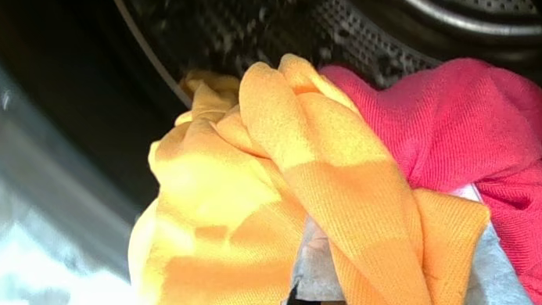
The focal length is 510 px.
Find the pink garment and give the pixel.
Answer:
(480, 131)

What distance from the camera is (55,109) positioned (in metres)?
0.414

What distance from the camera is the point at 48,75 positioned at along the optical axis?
16.04 inches

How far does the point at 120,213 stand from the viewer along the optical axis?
484 millimetres

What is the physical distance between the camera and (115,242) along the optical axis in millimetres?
499

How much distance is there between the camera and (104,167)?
0.436 m

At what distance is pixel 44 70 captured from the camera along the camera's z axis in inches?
15.98

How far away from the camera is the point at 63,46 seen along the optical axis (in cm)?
41.1
